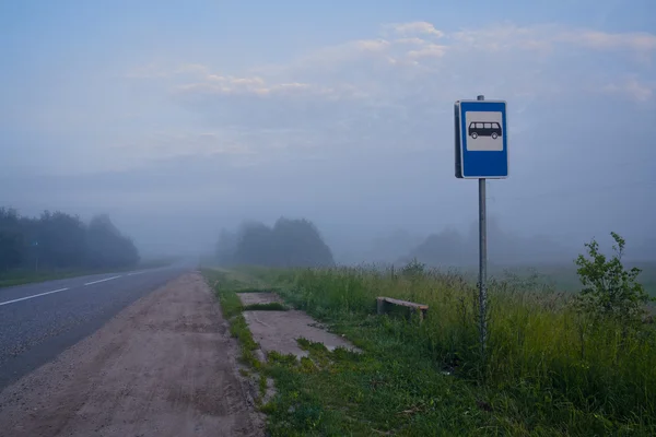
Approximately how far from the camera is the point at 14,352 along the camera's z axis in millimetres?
8727

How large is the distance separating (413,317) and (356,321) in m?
1.67

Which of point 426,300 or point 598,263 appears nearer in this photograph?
point 598,263

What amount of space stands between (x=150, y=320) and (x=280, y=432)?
328 inches

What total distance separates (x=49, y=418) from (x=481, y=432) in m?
4.54

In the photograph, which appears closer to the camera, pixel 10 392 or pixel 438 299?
pixel 10 392

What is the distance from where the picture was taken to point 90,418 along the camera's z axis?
5.38m

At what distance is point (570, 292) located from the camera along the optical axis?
9.64m

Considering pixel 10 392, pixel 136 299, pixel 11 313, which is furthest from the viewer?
pixel 136 299

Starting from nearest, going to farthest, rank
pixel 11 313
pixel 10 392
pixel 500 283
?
1. pixel 10 392
2. pixel 500 283
3. pixel 11 313

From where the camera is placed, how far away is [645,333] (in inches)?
245

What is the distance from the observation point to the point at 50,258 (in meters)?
55.8

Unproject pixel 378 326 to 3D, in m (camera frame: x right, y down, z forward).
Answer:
(1.02, 2.16, 9.95)

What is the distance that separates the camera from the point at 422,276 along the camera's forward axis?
14227 mm

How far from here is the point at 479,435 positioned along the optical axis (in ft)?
15.1

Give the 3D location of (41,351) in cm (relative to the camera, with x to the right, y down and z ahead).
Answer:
(-513, 237, 888)

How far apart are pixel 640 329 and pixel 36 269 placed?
47655 mm

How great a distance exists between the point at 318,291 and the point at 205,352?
20.5ft

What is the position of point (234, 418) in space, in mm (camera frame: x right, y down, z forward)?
(-1021, 2191, 5426)

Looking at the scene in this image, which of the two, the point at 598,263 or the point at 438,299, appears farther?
the point at 438,299

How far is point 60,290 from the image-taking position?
21656mm

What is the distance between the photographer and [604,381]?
514 centimetres

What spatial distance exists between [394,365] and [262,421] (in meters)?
2.28
